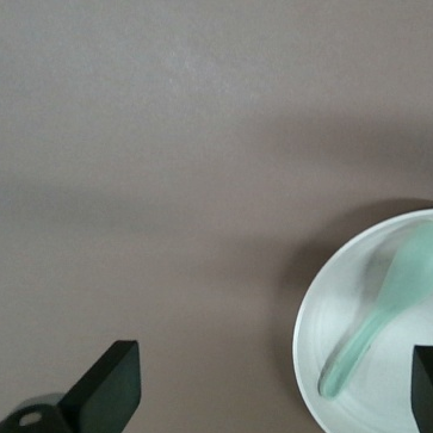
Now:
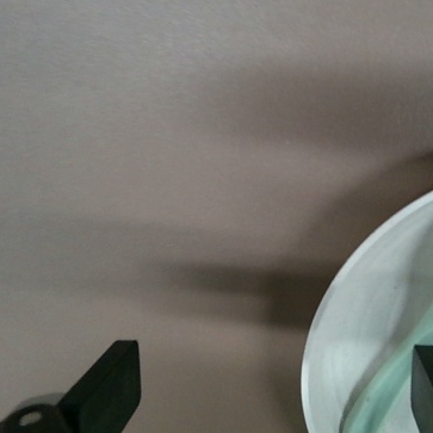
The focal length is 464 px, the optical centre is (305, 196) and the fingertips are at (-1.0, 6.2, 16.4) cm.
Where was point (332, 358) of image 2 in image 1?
[313, 334]
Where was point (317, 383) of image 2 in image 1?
[303, 351]
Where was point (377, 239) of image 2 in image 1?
[342, 253]
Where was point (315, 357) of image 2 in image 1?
[302, 333]
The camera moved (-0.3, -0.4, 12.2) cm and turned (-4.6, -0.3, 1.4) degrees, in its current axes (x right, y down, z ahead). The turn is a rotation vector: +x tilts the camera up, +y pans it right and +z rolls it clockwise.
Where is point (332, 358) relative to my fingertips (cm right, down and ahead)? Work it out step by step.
In image 1: (313, 334)
Lens distortion: small
Without the rotation = (313, 334) rotated by (4.6, 0.3, -1.4) degrees = (318, 294)
Disparity in y = 294 - 358 = -64 px
Pixels from centre = 294 - 196 = 98 px
Depth = (focal length * move down - pixels from centre * move ahead) / disparity = (464 * (-0.4) - 98 * 12.2) / (-64) = (-185.6 - 1195.6) / (-64) = -1381.2 / (-64) = 21.6 cm
Right of the camera = (x - centre x) * depth / focal length = (332 - 305) * 21.6 / 464 = 1.3 cm
Down from the camera = (y - centre y) * depth / focal length = (358 - 196) * 21.6 / 464 = 7.5 cm
From the fingertips = (right, down, depth) - fingertips = (1.3, 7.5, 21.6) - (-1.0, 6.2, 16.4) = (2.3, 1.3, 5.2) cm
If I closed now, would that point be between the fingertips? no
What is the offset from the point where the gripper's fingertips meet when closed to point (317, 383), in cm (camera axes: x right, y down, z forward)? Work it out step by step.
In image 1: (303, 351)
Lens distortion: small
Without the rotation = (303, 351) rotated by (4.6, 0.3, -1.4) degrees = (309, 311)
Disparity in y = 311 - 383 = -72 px
Pixels from centre = 311 - 196 = 115 px
Depth = (focal length * move down - pixels from centre * move ahead) / disparity = (464 * (-0.4) - 115 * 12.2) / (-72) = (-185.6 - 1403) / (-72) = -1588.6 / (-72) = 22.1 cm
Right of the camera = (x - centre x) * depth / focal length = (317 - 305) * 22.1 / 464 = 0.6 cm
Down from the camera = (y - centre y) * depth / focal length = (383 - 196) * 22.1 / 464 = 8.9 cm
From the fingertips = (right, down, depth) - fingertips = (0.6, 8.9, 22.1) - (-1.0, 6.2, 16.4) = (1.6, 2.7, 5.7) cm
If I closed now, would that point be between the fingertips? no
